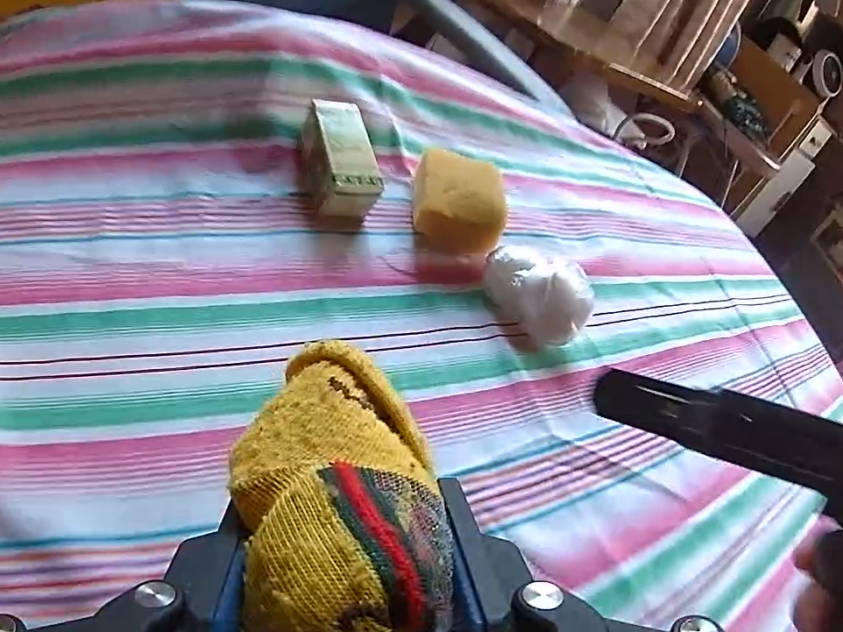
If the box drawn around the white wad is expanded until it covers the rolled yellow sock near (342, 527) too, which vertical edge of the box stays where it was, the right or left one? Answer: right
If the screen darkens row by row starting at the top, which of the white wad or the rolled yellow sock near (342, 527) goes dark first? Answer: the white wad
A tight bounding box around the white wad must grow to also include the rolled yellow sock near (342, 527). Which side edge has to be pushed outward, the left or right one? Answer: left
If the camera moved only as far as the rolled yellow sock near (342, 527) is away, would it still fall short of the yellow sponge? Answer: yes
